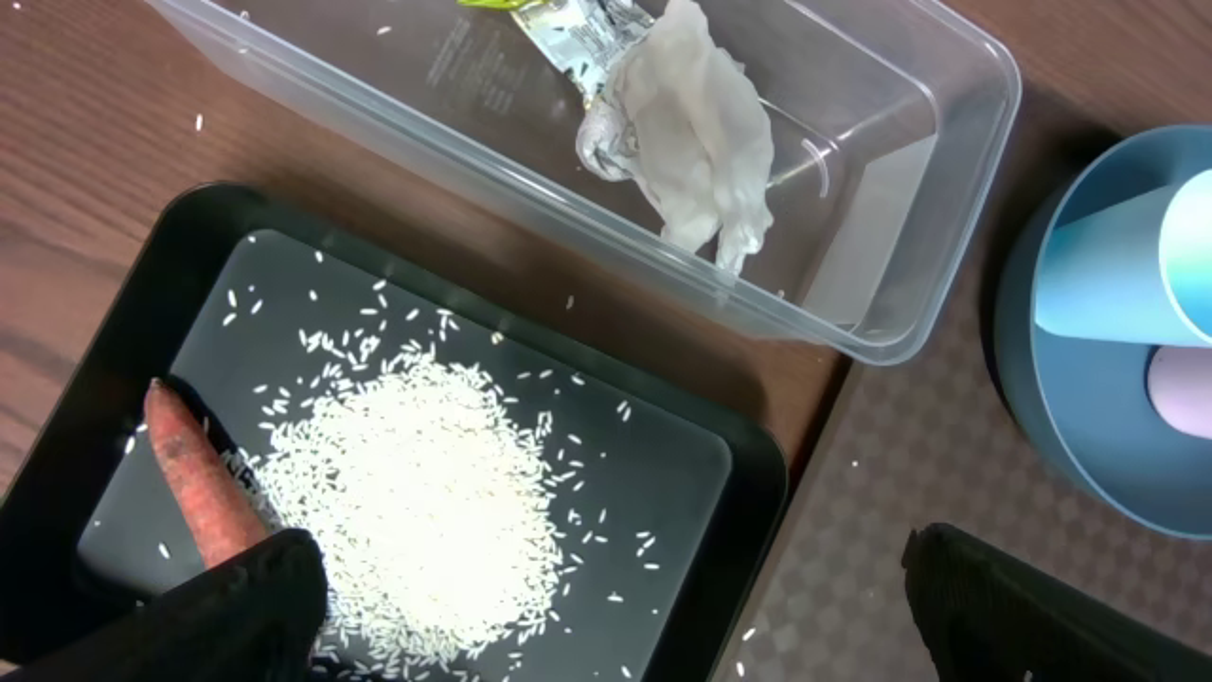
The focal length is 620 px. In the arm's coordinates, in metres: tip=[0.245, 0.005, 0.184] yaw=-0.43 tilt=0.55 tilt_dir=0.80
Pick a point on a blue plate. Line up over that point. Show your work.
Blue plate: at (1095, 429)
Going straight down, the gripper lands at: (524, 437)
Error right in the picture ≈ 0.311 m
Error up in the picture ≈ 0.001 m
Picture right, in the arm's axes = (cos(yaw), sin(yaw)) = (cos(-0.43), sin(-0.43)) = (0.909, -0.417)
Picture up, in the arm's axes = (-sin(yaw), cos(yaw)) = (0.417, 0.909)
Move = error right · picture right + error up · picture up = 0.311 · (0.909, -0.417) + 0.001 · (0.417, 0.909) = (0.283, -0.129) m
Goal = tip + move = (0.245, 0.005) + (0.283, -0.129) = (0.528, -0.124) m
Length of the move = √(0.283² + (-0.129)²) = 0.311 m
Lined up to begin with (within 0.02 m)? 0.311 ≥ 0.02, so no
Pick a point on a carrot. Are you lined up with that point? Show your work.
Carrot: at (216, 510)
Going straight down, the gripper lands at: (524, 437)
Error right in the picture ≈ -0.122 m
Error up in the picture ≈ -0.026 m
Picture right, in the arm's axes = (cos(yaw), sin(yaw)) = (cos(-0.43), sin(-0.43)) = (0.909, -0.417)
Picture up, in the arm's axes = (-sin(yaw), cos(yaw)) = (0.417, 0.909)
Move = error right · picture right + error up · picture up = -0.122 · (0.909, -0.417) + (-0.026) · (0.417, 0.909) = (-0.122, 0.027) m
Goal = tip + move = (0.245, 0.005) + (-0.122, 0.027) = (0.123, 0.032) m
Length of the move = √((-0.122)² + 0.027²) = 0.125 m
Lined up (within 0.02 m)? 0.125 ≥ 0.02, so no
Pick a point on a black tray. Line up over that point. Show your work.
Black tray: at (688, 480)
Going straight down, the gripper lands at: (524, 437)
Error right in the picture ≈ 0.078 m
Error up in the picture ≈ -0.022 m
Picture right, in the arm's axes = (cos(yaw), sin(yaw)) = (cos(-0.43), sin(-0.43)) = (0.909, -0.417)
Picture up, in the arm's axes = (-sin(yaw), cos(yaw)) = (0.417, 0.909)
Move = error right · picture right + error up · picture up = 0.078 · (0.909, -0.417) + (-0.022) · (0.417, 0.909) = (0.062, -0.053) m
Goal = tip + move = (0.245, 0.005) + (0.062, -0.053) = (0.307, -0.048) m
Length of the move = √(0.062² + (-0.053)²) = 0.082 m
Lined up to begin with (within 0.02 m)? 0.082 ≥ 0.02, so no
